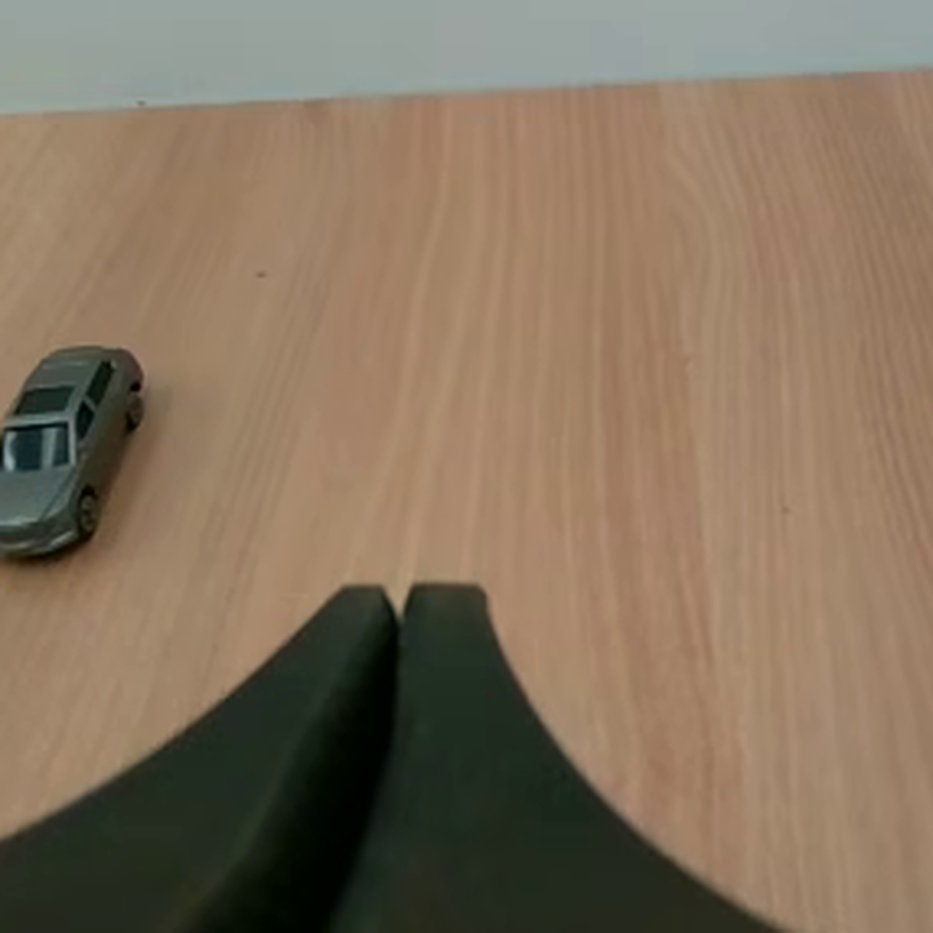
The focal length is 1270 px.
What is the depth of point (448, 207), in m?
0.42
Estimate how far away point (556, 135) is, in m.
0.45
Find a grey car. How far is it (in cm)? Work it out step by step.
Location: (76, 409)
Edges: (1, 427), (112, 474)
Size in the image = √((112 − 1)² + (474 − 427)²) = 121 px
True size ≈ 2.9 cm
Depth = focal length × true size / size in the image = 1270 × 2.9 / 121 = 30.4 cm
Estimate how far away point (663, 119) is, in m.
0.46
